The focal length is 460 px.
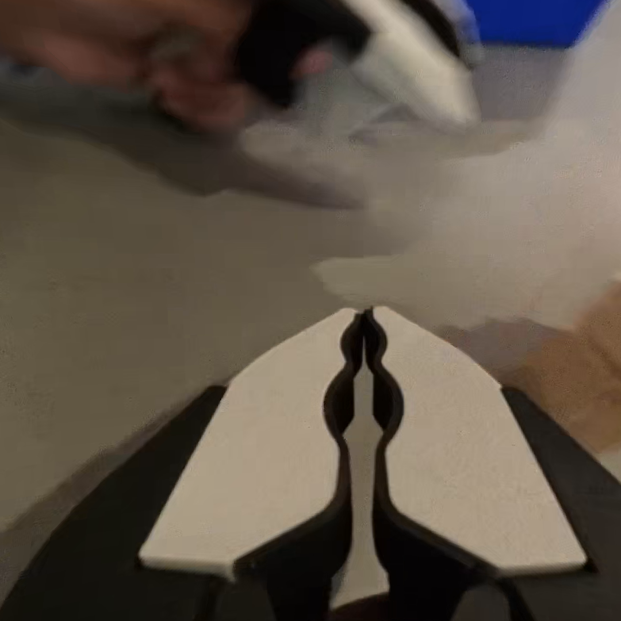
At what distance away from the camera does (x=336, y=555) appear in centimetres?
7.1

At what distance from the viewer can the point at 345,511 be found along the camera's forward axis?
6.9 centimetres

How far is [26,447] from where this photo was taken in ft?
0.551

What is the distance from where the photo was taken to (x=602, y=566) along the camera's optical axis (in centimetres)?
5.6

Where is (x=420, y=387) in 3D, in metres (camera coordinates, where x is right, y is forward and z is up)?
(0.023, 0.092, -0.016)

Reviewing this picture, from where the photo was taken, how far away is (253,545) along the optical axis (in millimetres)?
64

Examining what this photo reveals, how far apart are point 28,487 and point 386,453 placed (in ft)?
0.453

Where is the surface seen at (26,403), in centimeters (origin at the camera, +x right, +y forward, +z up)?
(-9.8, 17.6, -3.4)

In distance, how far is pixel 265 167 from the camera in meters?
0.260

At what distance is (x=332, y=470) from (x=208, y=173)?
0.208 meters

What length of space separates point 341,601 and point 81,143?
237 millimetres

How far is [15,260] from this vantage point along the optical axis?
209 millimetres

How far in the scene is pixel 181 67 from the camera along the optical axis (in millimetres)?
223

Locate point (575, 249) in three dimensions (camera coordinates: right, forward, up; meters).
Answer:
(0.159, 0.260, 0.036)

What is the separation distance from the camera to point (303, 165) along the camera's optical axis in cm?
26.5
